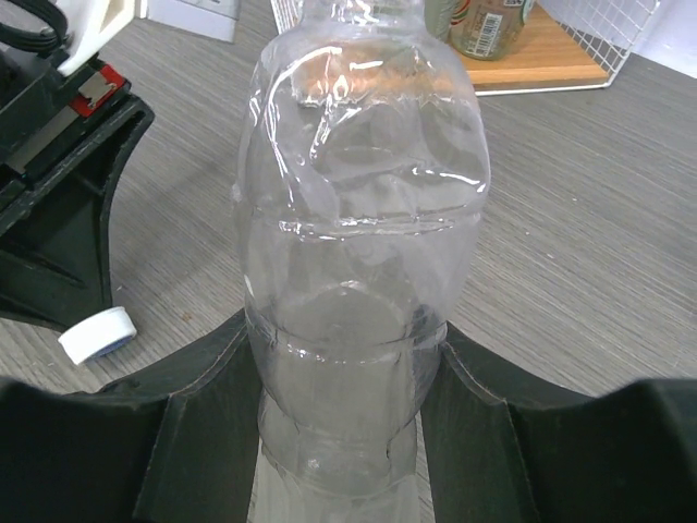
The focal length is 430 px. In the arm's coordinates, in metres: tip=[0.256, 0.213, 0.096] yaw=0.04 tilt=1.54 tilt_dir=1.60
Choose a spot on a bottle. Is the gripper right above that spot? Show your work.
Bottle: pixel (362, 185)
Where the gripper would land: (342, 312)
Error right in the image ≈ 0.000 m
Error up in the image ≈ -0.005 m (as if seen from straight overhead; perspective puts the point's pixel above the landing spot)
Image right, in the arm's axes = (cos(yaw), sin(yaw)) = (cos(0.04), sin(0.04)) = (0.999, 0.040)
Image up, in the arm's axes = (-sin(yaw), cos(yaw)) = (-0.040, 0.999)
Move = error right × image right + error up × image up = 0.000 × (0.999, 0.040) + (-0.005) × (-0.040, 0.999) = (0.000, -0.005) m
Goal = tip + move = (0.256, 0.213) + (0.000, -0.005) = (0.256, 0.208) m
Length of the move = √(0.000² + (-0.005)²) = 0.005 m
Lined up (within 0.02 m)? 0.005 < 0.02, so yes
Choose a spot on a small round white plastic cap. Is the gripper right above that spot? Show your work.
Small round white plastic cap: pixel (105, 331)
Where the gripper would land: (342, 312)
Error right in the image ≈ -0.108 m
Error up in the image ≈ 0.018 m (as if seen from straight overhead; perspective puts the point's pixel below the landing spot)
Image right, in the arm's axes = (cos(yaw), sin(yaw)) = (cos(0.04), sin(0.04)) = (0.999, 0.040)
Image up, in the arm's axes = (-sin(yaw), cos(yaw)) = (-0.040, 0.999)
Move = error right × image right + error up × image up = -0.108 × (0.999, 0.040) + 0.018 × (-0.040, 0.999) = (-0.109, 0.014) m
Goal = tip + move = (0.256, 0.213) + (-0.109, 0.014) = (0.147, 0.227) m
Length of the move = √((-0.109)² + 0.014²) = 0.110 m
Lined up (within 0.02 m)? 0.110 ≥ 0.02, so no
